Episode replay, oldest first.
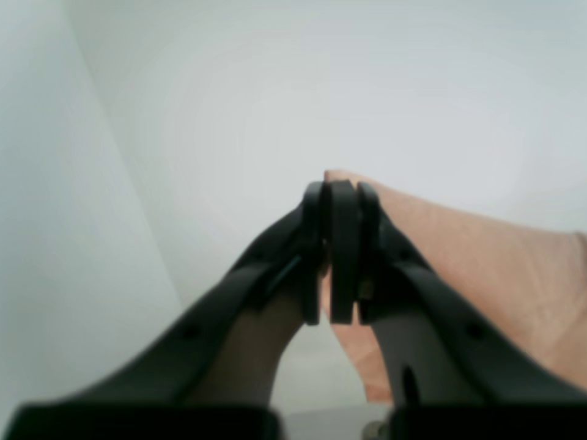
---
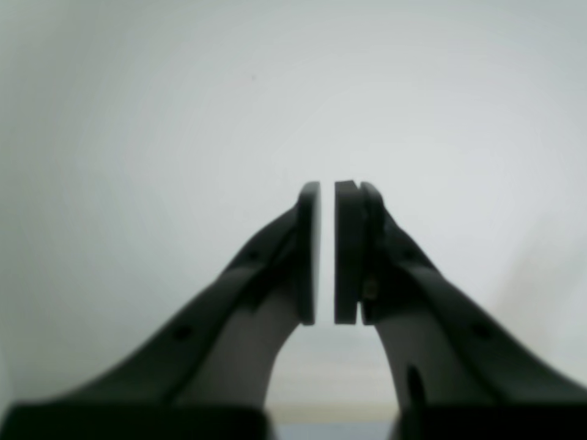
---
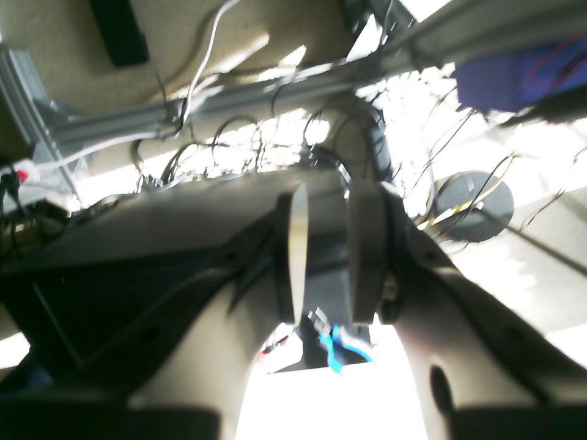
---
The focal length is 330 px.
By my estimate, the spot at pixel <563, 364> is 5 cm from the camera.
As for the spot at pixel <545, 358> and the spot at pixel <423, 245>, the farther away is the spot at pixel <423, 245>.
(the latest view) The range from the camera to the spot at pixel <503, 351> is 5 cm.
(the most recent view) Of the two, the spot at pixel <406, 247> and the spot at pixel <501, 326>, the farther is the spot at pixel <406, 247>.
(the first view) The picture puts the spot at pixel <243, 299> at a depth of 7 cm.
